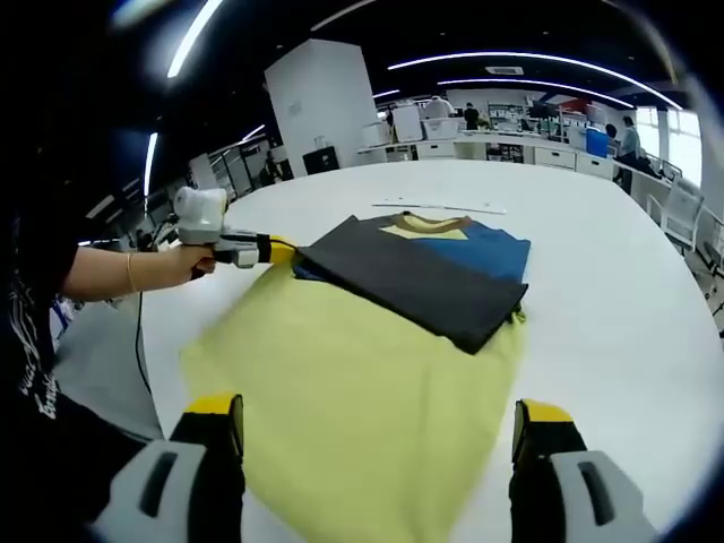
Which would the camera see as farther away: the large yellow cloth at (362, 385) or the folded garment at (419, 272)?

The folded garment, by depth.

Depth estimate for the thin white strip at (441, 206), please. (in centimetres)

44.7 centimetres.

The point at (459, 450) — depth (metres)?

Depth: 0.120 metres.

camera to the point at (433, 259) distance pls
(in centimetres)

Close to 28.9 centimetres.

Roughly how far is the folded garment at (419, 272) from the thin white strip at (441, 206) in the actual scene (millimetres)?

Straight line: 242 millimetres.

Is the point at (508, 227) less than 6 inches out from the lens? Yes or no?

No

